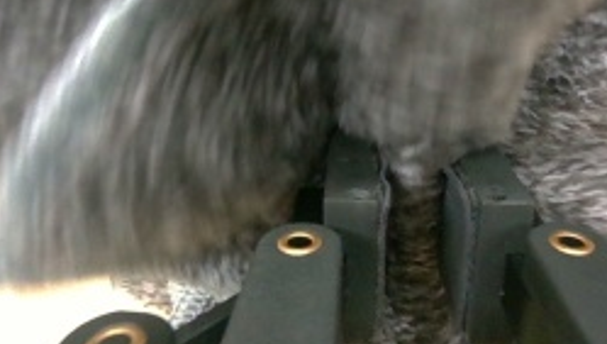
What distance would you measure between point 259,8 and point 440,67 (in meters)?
0.031

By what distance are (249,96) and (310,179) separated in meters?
0.020

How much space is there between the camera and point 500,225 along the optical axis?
0.072m

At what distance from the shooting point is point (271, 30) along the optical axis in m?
0.088

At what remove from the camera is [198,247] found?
10.4cm

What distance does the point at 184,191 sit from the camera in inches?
3.87

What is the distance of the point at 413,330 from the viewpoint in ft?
0.318

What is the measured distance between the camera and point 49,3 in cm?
8.7

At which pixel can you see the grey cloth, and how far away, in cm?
[354,40], 8.6 cm

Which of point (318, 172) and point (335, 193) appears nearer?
point (335, 193)

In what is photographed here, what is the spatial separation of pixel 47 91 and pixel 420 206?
0.064 m

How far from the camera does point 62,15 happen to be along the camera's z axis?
8.7cm

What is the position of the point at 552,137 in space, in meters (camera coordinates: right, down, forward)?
(0.047, -0.006, 0.096)

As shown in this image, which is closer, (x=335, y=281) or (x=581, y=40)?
(x=335, y=281)

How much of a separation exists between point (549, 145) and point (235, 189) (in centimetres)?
6.0

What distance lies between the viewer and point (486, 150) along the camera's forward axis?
0.089m

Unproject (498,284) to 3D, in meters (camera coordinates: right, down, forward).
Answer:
(0.028, 0.016, 0.076)
